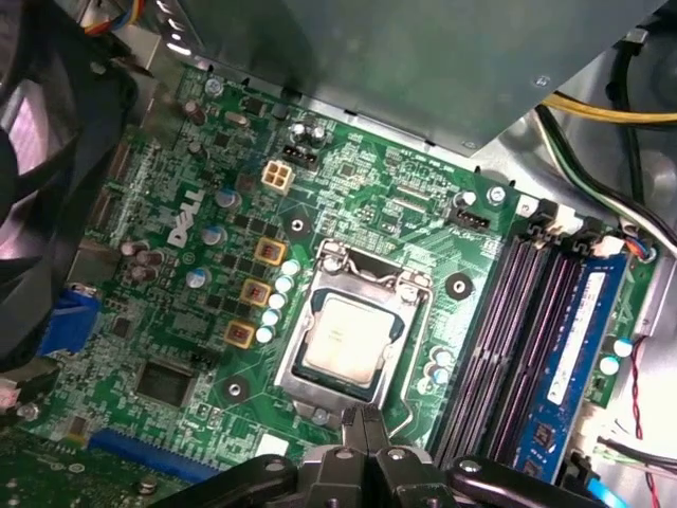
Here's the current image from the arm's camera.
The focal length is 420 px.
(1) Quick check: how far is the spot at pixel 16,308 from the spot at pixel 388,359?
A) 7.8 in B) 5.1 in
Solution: B
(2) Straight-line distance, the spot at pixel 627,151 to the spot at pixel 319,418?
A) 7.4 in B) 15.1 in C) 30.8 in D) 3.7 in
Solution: A
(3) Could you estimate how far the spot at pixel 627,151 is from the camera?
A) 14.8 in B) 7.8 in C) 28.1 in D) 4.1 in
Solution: B
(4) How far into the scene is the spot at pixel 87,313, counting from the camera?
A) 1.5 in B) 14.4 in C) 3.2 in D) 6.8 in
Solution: D
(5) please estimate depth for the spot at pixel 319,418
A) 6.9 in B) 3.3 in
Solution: A
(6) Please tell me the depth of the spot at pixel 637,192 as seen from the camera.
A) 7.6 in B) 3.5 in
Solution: A
